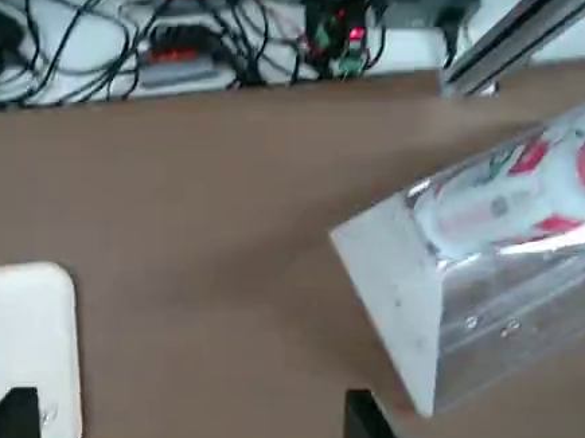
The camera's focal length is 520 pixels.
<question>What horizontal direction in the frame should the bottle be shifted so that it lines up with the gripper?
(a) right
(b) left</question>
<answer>b</answer>
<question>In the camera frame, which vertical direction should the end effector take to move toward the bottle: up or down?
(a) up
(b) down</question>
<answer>a</answer>
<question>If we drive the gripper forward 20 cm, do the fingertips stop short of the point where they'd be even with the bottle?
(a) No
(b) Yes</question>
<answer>a</answer>
